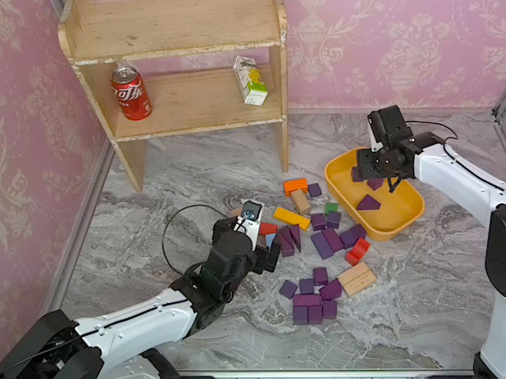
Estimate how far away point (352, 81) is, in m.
1.180
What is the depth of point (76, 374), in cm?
42.2
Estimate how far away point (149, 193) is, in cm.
105.1
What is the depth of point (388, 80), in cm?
117.0
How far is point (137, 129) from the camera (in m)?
0.906
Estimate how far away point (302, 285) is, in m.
0.895
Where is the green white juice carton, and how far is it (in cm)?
(250, 79), 92.4 cm
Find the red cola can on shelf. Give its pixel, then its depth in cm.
(127, 87), 83.9 cm
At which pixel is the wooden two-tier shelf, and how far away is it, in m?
(184, 102), 0.959 m
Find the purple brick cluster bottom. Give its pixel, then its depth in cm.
(314, 303), 85.6 cm
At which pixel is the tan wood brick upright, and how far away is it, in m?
(303, 206), 0.993 m
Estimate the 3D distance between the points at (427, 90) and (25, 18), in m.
1.037
